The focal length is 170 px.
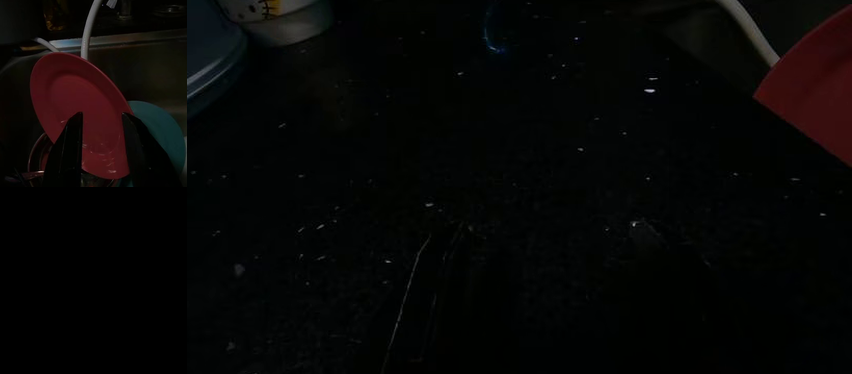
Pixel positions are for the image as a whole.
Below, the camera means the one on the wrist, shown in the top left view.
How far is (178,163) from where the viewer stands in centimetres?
28.1

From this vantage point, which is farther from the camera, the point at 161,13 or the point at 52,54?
the point at 161,13

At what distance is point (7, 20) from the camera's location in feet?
0.942

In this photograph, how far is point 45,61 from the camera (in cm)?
22.4

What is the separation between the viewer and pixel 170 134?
0.307 m

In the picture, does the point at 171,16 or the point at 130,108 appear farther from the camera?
the point at 171,16

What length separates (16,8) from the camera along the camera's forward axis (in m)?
0.284

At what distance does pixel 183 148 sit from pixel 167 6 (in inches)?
11.84

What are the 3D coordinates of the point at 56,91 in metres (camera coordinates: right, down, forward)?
(-0.058, -0.004, 0.258)

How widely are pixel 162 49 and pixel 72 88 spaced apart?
0.218 m

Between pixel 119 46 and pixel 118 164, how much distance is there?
0.224 metres

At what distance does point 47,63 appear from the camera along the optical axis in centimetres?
22.7

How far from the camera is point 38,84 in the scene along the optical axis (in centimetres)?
26.7

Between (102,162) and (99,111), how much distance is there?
0.312 feet

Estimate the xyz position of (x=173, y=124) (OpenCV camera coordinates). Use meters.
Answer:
(0.153, 0.059, 0.320)

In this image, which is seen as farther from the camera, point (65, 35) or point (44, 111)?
point (65, 35)

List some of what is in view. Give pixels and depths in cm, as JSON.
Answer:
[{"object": "teal plate", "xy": [160, 132], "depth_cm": 31.0}]

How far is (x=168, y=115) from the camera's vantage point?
1.095 feet
